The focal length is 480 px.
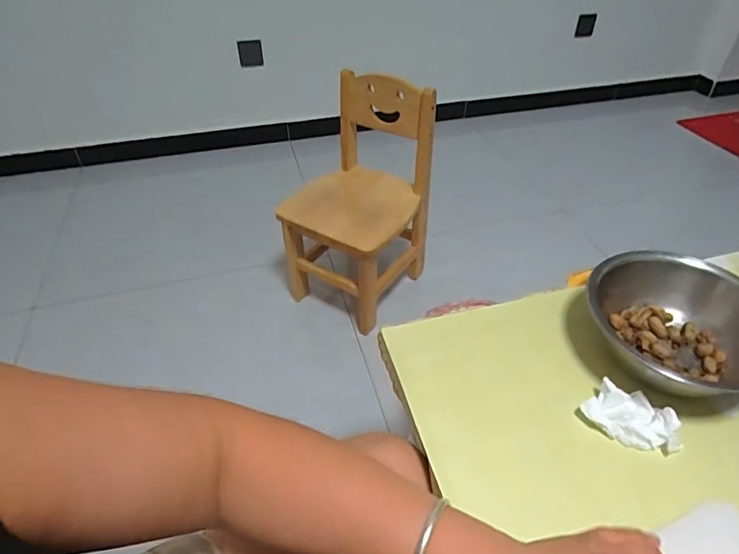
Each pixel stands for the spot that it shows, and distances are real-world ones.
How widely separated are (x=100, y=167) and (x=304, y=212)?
109.1 centimetres

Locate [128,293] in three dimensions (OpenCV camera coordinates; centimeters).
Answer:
(-67.4, 4.4, 136.4)

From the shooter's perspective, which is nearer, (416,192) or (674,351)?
(674,351)

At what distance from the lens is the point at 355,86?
1163mm

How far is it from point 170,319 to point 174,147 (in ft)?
2.493

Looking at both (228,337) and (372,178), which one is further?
(228,337)

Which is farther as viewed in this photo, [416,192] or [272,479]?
[416,192]

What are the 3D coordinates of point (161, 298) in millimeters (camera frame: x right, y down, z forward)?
(-581, 58, 1359)

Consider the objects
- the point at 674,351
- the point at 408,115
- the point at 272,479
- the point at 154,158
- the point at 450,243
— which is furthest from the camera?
the point at 154,158

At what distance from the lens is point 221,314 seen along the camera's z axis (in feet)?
4.458

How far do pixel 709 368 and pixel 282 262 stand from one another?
3.440 feet

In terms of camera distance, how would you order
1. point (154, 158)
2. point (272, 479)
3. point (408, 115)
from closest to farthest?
point (272, 479), point (408, 115), point (154, 158)

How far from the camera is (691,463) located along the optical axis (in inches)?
17.87

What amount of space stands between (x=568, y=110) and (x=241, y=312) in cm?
180.2

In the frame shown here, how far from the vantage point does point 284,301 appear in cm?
130.9

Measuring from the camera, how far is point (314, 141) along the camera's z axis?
1956mm

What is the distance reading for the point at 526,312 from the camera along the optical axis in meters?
0.601

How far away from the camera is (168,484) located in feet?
1.019

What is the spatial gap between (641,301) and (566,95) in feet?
6.810

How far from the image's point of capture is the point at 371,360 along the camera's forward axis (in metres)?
1.209

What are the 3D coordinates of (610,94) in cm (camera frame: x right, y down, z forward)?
(118.3, -90.1, 232.8)

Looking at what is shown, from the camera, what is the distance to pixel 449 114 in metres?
2.141

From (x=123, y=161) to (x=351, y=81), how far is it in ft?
3.488
